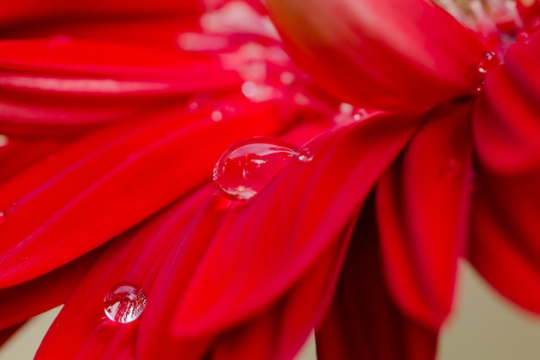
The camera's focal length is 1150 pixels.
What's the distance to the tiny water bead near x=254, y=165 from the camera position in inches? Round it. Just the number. 3
